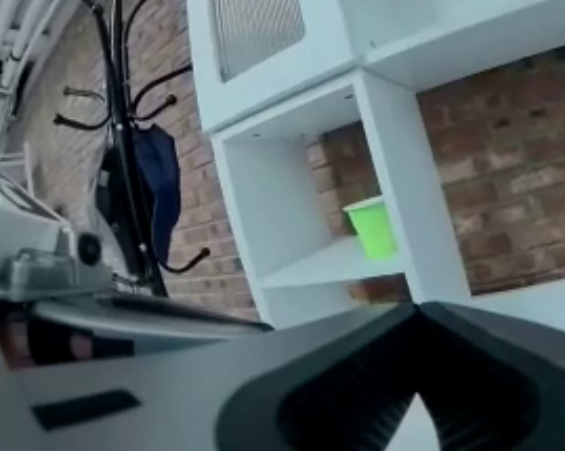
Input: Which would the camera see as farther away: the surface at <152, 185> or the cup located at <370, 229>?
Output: surface at <152, 185>
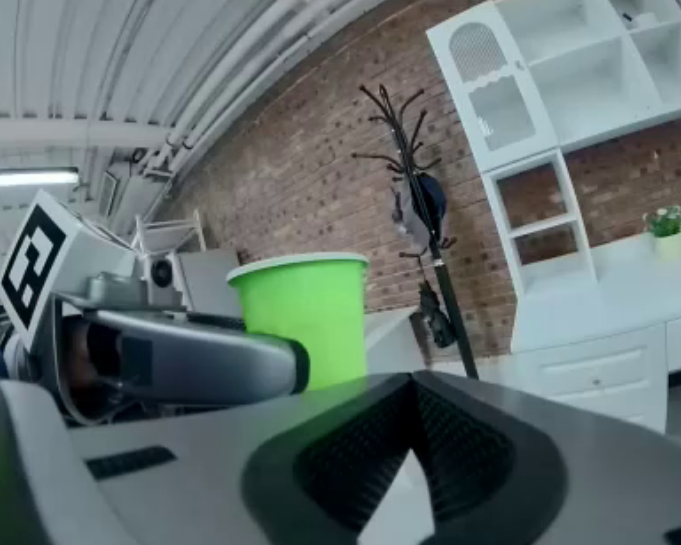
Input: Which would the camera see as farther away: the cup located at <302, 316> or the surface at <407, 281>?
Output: surface at <407, 281>
